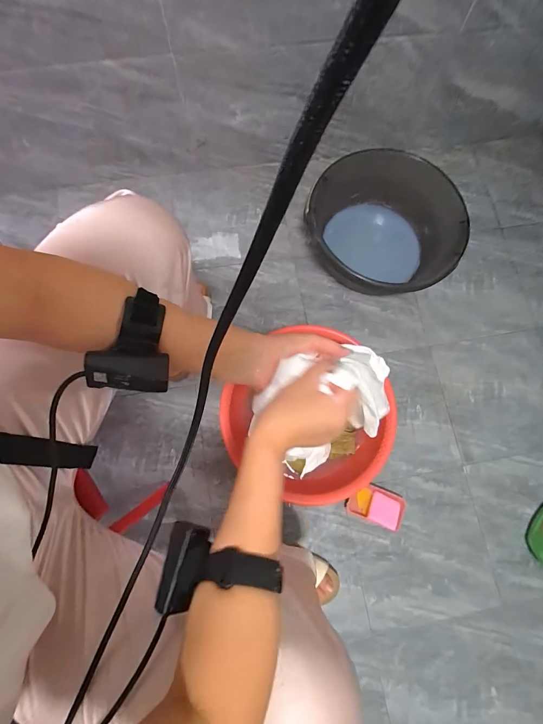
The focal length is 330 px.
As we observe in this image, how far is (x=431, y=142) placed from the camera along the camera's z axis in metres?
1.146

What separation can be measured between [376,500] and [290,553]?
29.5 cm

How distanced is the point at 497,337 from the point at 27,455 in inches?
42.13

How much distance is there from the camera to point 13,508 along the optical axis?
0.943ft

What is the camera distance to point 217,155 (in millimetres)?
1010

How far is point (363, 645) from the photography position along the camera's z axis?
0.725 m

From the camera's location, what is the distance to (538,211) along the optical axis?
1.054 meters

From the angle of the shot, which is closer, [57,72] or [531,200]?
[57,72]

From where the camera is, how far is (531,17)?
2.599 ft

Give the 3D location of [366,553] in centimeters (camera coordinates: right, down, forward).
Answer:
(22.0, 44.5, 77.2)

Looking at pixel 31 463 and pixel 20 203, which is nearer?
pixel 31 463

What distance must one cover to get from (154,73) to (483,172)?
3.401 ft

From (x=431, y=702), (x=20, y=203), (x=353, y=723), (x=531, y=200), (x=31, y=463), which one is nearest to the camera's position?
(x=353, y=723)

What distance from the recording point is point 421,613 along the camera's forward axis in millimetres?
748

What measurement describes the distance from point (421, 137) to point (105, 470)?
4.639 feet

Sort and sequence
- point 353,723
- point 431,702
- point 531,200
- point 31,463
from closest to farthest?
point 353,723 → point 31,463 → point 431,702 → point 531,200

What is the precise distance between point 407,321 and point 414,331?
0.034 meters

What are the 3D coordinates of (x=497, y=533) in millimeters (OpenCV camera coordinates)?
(548, 417, 804)

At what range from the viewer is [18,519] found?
28.9 centimetres

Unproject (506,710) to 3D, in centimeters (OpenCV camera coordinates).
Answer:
(50.9, 75.3, 71.6)

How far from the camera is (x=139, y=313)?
31.1cm

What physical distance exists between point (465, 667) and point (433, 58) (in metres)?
1.490

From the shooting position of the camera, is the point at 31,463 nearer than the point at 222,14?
Yes
